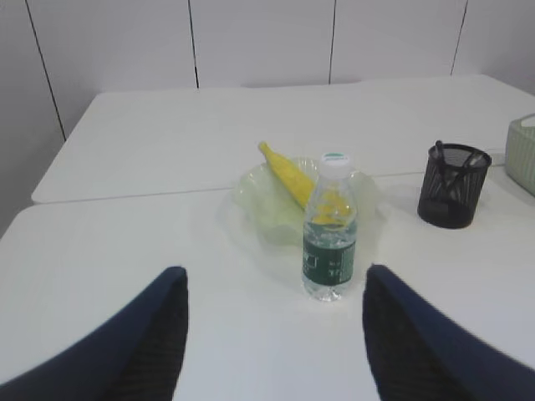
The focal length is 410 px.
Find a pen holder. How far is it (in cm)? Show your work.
Position in the image: (456, 171)
Endpoints: (446, 227), (462, 145)
Span in the image = sqrt((462 - 446)**2 + (227 - 145)**2) = 84 px
Real span ~ 12.1 cm
Distance = focal length * real span / span in the image = 410 * 12.1 / 84 = 59.1 cm
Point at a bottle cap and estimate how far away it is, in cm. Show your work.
Position in the image: (335, 166)
Endpoints: (319, 166), (351, 166)
Span in the image = 351 - 319 = 32 px
Real span ~ 3.1 cm
Distance = focal length * real span / span in the image = 410 * 3.1 / 32 = 39.7 cm
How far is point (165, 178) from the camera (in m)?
0.73
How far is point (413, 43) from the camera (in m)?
1.20
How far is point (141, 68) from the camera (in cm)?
112.8
